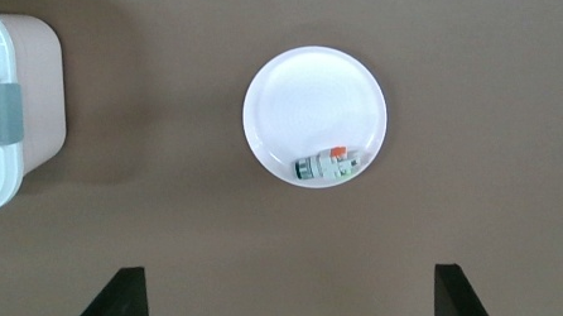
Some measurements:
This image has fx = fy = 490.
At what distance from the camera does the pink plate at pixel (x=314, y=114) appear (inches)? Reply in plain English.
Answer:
The camera is separated from the pink plate at pixel (x=314, y=114) by 25.0 in.
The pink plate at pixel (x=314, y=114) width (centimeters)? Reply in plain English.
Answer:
In reality, the pink plate at pixel (x=314, y=114) is 18.3 cm wide.
